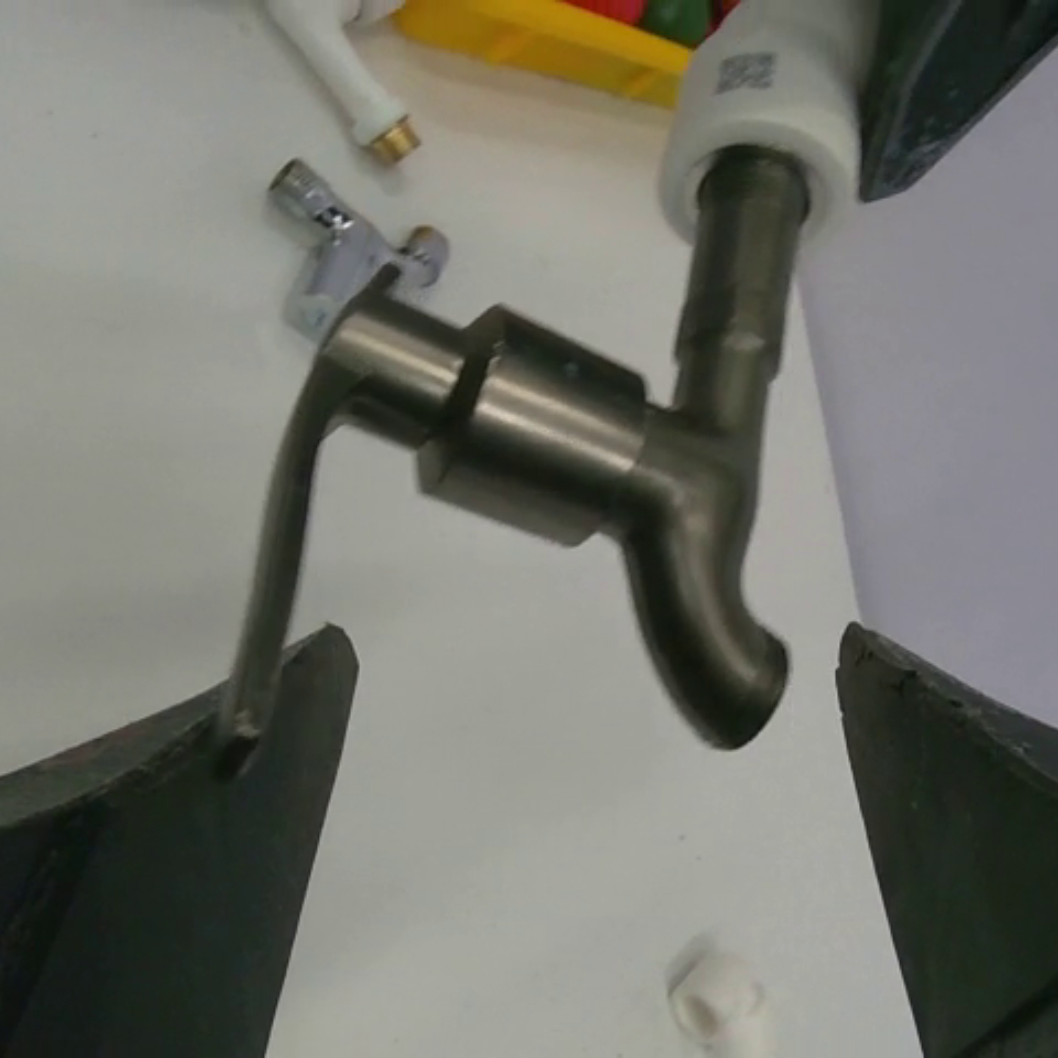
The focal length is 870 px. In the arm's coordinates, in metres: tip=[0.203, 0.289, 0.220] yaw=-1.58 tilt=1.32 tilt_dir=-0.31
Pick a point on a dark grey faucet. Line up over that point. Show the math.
Dark grey faucet: at (532, 430)
Where the gripper would land: (105, 722)
Error right in the picture ≈ -0.040 m (as if seen from straight overhead; perspective puts the point's pixel right of the landing spot)
Error up in the picture ≈ 0.021 m
Picture right, in the arm's axes = (cos(yaw), sin(yaw)) = (cos(-1.58), sin(-1.58)) = (-0.009, -1.000)
Picture up, in the arm's axes = (-sin(yaw), cos(yaw)) = (1.000, -0.009)
Move = error right × picture right + error up × picture up = -0.040 × (-0.009, -1.000) + 0.021 × (1.000, -0.009) = (0.021, 0.040) m
Target = tip + move = (0.203, 0.289) + (0.021, 0.040) = (0.224, 0.329) m
Length of the move = √(0.021² + 0.040²) = 0.045 m
Lined up before moving (within 0.02 m)? 0.045 ≥ 0.02, so no
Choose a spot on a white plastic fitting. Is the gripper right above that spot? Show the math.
White plastic fitting: at (776, 76)
Where the gripper would land: (105, 722)
Error right in the picture ≈ -0.003 m
Error up in the picture ≈ 0.096 m
Picture right, in the arm's axes = (cos(yaw), sin(yaw)) = (cos(-1.58), sin(-1.58)) = (-0.009, -1.000)
Picture up, in the arm's axes = (-sin(yaw), cos(yaw)) = (1.000, -0.009)
Move = error right × picture right + error up × picture up = -0.003 × (-0.009, -1.000) + 0.096 × (1.000, -0.009) = (0.096, 0.002) m
Target = tip + move = (0.203, 0.289) + (0.096, 0.002) = (0.299, 0.291) m
Length of the move = √(0.096² + 0.002²) = 0.096 m
Lined up (within 0.02 m)? 0.096 ≥ 0.02, so no
